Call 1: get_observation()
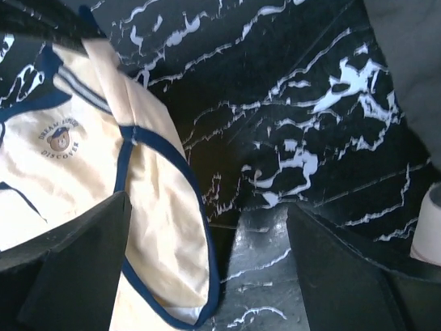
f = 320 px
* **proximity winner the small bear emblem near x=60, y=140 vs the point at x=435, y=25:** the point at x=435, y=25
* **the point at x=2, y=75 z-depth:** 29.6 centimeters
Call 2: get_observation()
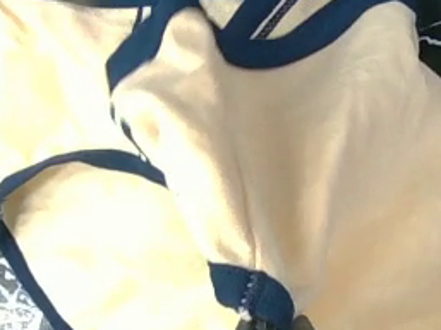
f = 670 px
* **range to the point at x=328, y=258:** 15.1 centimeters
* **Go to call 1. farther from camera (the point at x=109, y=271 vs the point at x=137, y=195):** the point at x=137, y=195
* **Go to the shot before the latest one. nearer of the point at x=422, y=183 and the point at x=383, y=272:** the point at x=383, y=272
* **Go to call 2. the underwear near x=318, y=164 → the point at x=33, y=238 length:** 16.1 centimeters
